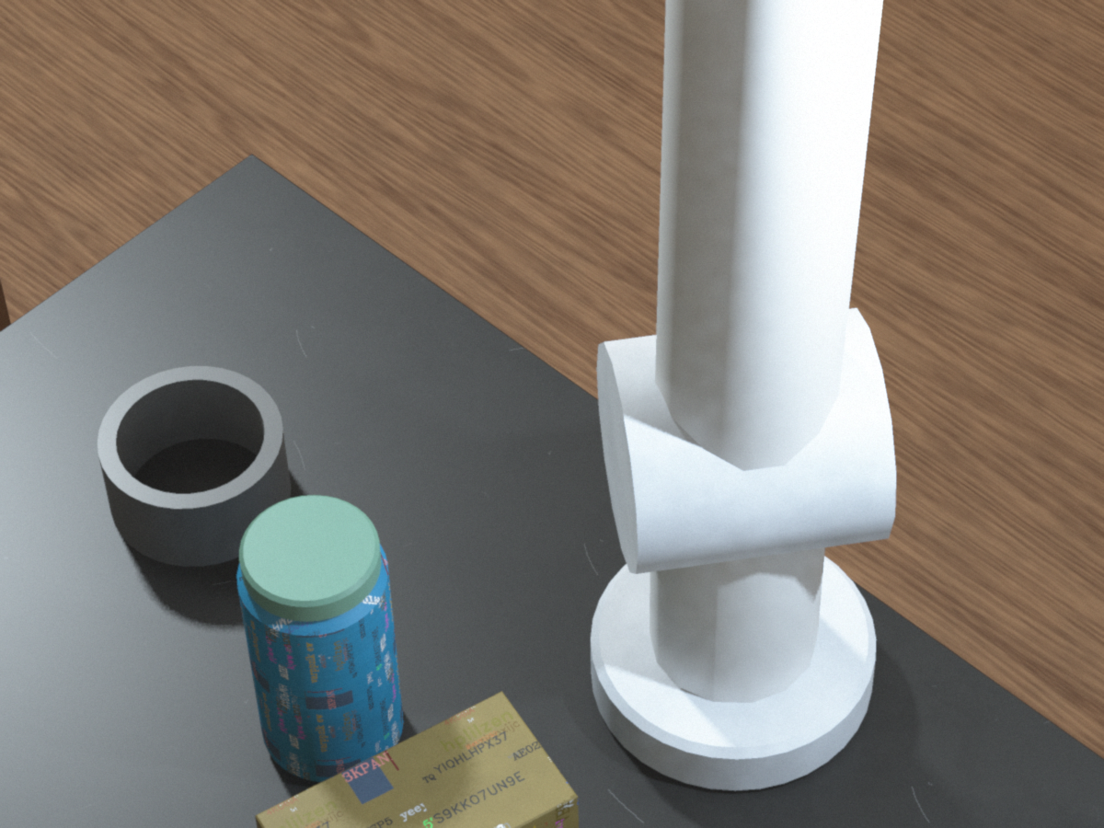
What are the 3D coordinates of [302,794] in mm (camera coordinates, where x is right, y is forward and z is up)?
(-113, 1343, -173)

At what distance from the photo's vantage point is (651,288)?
2.91m

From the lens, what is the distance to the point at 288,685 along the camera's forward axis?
136.7 cm

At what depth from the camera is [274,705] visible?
4.553 feet

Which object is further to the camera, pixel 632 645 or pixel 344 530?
pixel 632 645

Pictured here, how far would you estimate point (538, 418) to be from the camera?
1.58m

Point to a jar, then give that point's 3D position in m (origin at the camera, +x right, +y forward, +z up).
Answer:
(320,636), at (-0.104, 1.333, -0.100)

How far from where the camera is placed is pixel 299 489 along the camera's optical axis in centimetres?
154.9

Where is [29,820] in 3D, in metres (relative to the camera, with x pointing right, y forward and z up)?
(-0.251, 1.421, -0.195)

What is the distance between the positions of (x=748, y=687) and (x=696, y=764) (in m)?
0.04

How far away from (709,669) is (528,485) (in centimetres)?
19.3

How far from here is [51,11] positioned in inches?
125.52

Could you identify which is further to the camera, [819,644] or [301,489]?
[301,489]

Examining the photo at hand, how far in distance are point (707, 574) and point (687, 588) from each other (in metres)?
0.02

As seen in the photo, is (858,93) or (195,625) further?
(195,625)

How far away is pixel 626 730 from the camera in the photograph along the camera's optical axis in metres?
1.42

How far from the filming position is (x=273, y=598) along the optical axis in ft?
4.34

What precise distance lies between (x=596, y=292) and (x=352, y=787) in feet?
5.24
